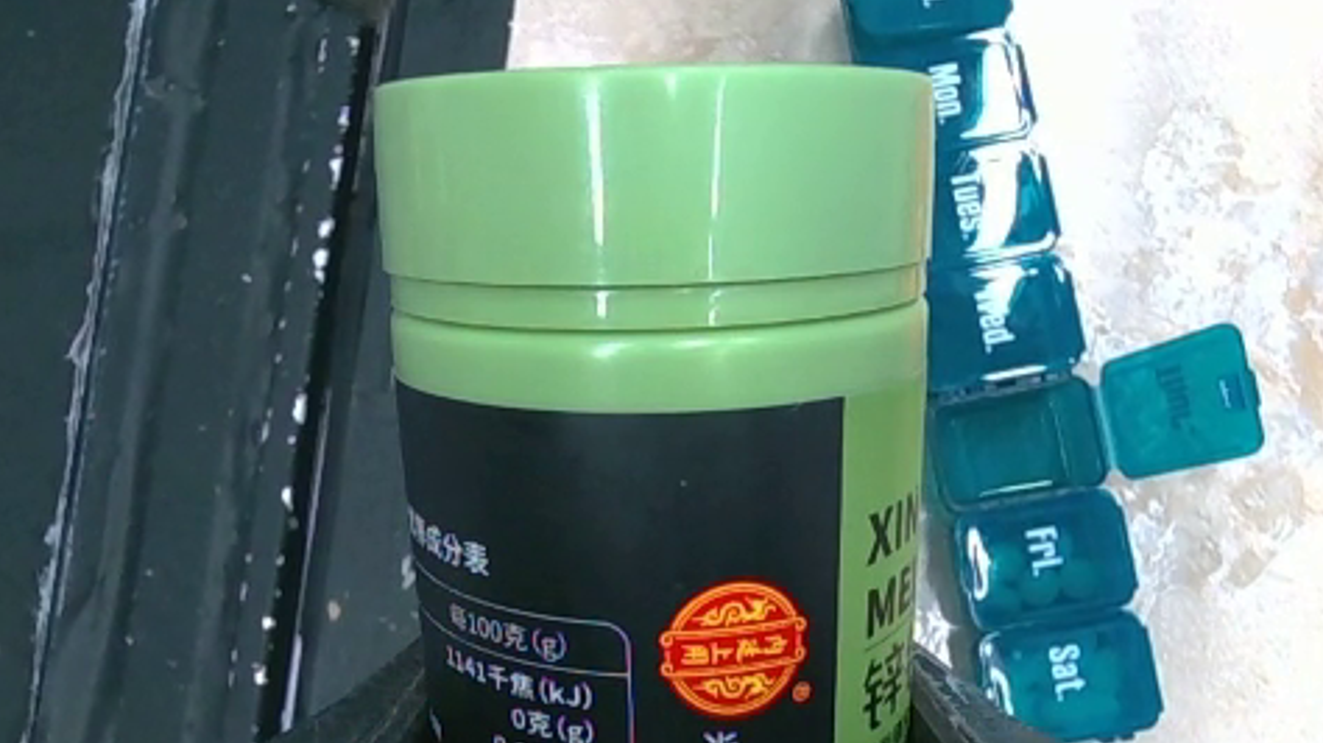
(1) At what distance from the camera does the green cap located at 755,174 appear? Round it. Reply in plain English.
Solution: It's 8 cm away.
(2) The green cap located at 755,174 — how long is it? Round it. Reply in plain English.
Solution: 4 cm.
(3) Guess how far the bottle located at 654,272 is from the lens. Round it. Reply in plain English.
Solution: I'd say 8 cm.
